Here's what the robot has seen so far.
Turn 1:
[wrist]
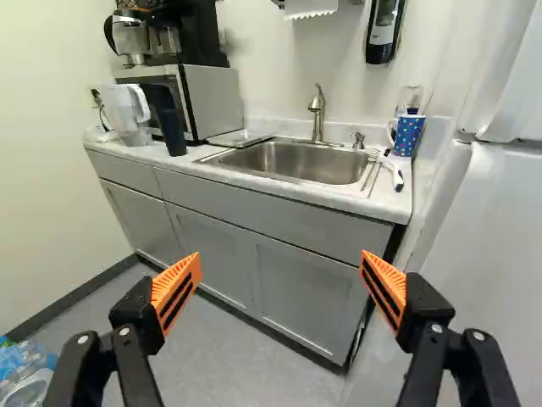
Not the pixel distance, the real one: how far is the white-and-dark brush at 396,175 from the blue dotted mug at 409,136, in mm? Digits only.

266

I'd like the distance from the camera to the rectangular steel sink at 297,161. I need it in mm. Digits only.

975

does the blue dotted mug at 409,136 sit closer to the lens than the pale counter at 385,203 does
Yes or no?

No

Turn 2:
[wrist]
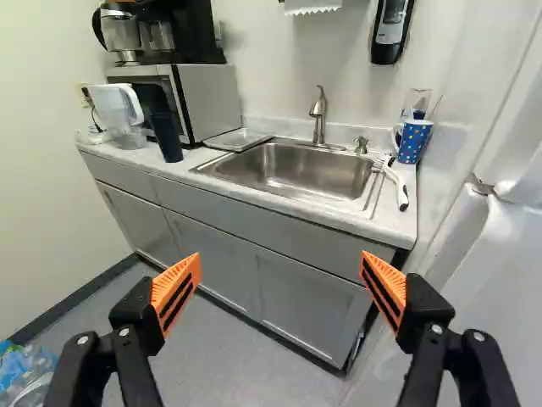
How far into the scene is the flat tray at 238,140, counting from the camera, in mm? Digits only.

984

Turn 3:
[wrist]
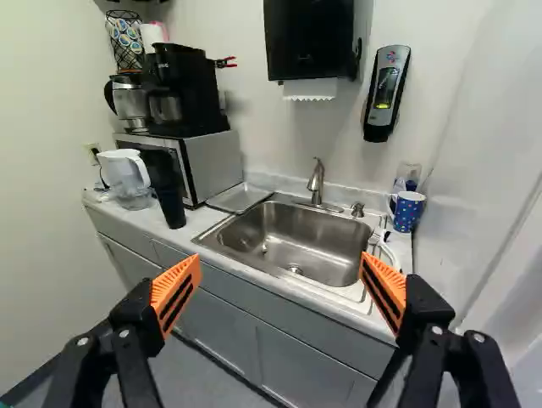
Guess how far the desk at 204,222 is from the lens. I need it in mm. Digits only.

839

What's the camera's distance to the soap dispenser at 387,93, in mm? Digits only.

661

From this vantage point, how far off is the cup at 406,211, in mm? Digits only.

724

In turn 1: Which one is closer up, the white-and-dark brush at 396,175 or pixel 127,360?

pixel 127,360

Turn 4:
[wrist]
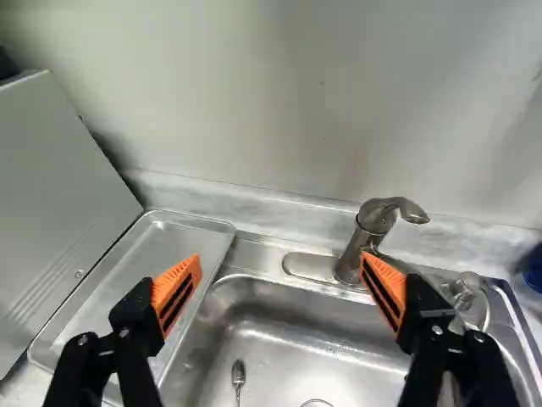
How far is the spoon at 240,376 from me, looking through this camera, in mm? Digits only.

454

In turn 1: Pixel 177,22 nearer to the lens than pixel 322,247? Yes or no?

No

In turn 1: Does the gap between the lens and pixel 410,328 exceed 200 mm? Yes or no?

No

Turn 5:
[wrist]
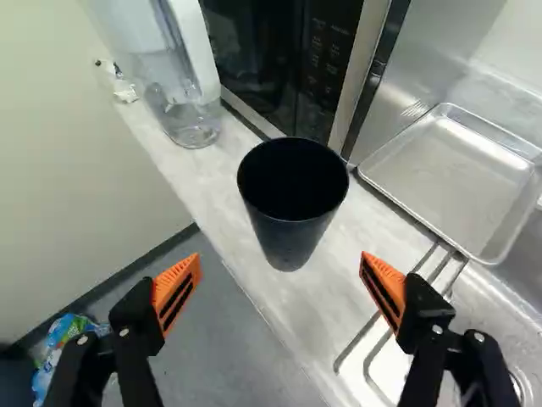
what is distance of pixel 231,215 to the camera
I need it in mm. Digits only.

345

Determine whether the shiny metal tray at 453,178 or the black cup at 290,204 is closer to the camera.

black cup

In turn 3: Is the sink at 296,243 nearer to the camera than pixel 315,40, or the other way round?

pixel 315,40

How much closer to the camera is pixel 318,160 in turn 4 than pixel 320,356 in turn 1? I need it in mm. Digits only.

571

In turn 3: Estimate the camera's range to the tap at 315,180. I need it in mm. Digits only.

879

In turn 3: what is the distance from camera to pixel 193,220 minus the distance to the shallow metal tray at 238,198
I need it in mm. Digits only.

-163

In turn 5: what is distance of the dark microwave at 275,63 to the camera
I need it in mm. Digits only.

263

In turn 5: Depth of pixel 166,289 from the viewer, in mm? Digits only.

129

